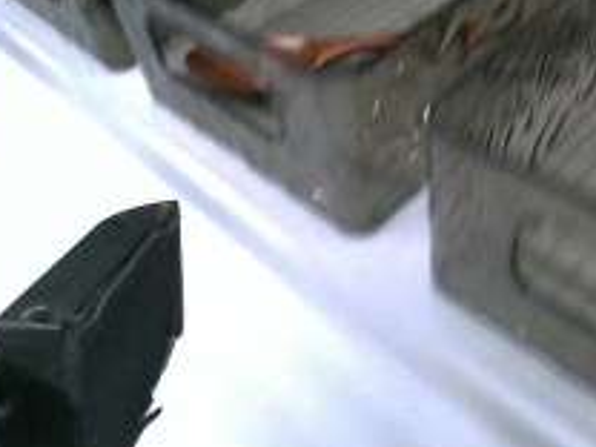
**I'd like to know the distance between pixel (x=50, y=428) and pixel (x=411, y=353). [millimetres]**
151 millimetres.

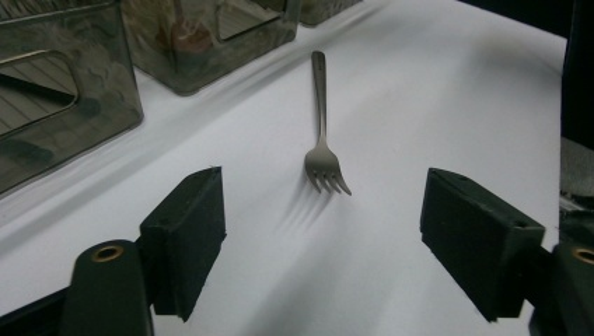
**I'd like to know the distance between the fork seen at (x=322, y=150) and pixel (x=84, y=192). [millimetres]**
141 millimetres.

